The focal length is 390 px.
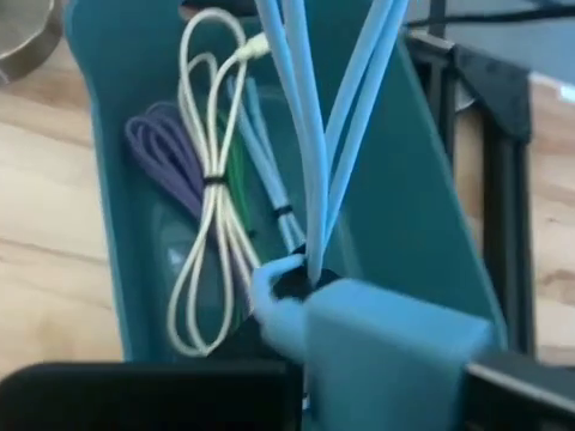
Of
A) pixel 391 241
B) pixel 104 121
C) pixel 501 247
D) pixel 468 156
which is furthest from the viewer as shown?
pixel 468 156

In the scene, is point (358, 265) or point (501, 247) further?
point (501, 247)

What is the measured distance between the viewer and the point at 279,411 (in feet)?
0.118

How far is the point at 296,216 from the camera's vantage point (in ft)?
0.728

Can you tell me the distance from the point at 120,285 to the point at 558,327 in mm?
271

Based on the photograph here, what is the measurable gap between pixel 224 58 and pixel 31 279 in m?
0.146

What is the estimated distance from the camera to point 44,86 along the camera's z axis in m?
0.217

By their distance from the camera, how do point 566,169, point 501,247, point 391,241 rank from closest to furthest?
point 391,241
point 501,247
point 566,169

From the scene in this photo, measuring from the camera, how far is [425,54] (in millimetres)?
276

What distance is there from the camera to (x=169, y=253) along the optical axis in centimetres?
20.2

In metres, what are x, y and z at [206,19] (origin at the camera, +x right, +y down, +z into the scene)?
(-0.038, -0.092, 0.183)

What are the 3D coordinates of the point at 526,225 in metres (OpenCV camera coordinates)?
(0.152, 0.006, 0.253)

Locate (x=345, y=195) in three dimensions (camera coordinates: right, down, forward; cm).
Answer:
(3.3, -1.1, 22.8)

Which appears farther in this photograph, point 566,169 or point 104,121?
point 566,169

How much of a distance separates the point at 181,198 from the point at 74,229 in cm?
6.0

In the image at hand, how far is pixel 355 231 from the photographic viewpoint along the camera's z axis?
8.75 inches

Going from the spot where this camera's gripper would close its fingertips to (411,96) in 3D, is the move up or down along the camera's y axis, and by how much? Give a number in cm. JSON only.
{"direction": "up", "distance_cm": 7.3}

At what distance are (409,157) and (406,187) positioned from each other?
14 mm

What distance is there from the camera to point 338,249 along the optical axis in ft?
0.731

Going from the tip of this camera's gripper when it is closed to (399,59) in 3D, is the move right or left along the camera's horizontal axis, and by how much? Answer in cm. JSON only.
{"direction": "right", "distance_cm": 4.5}

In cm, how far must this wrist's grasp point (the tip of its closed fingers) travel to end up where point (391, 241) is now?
9.9

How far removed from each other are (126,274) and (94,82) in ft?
0.277

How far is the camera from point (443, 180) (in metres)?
0.166

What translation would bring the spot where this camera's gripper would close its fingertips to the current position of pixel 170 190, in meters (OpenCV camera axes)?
(-0.066, -0.032, 0.087)

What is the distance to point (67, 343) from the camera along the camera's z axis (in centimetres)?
18.3

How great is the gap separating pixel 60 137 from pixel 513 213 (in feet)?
0.906

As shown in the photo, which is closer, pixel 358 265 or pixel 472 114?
pixel 358 265
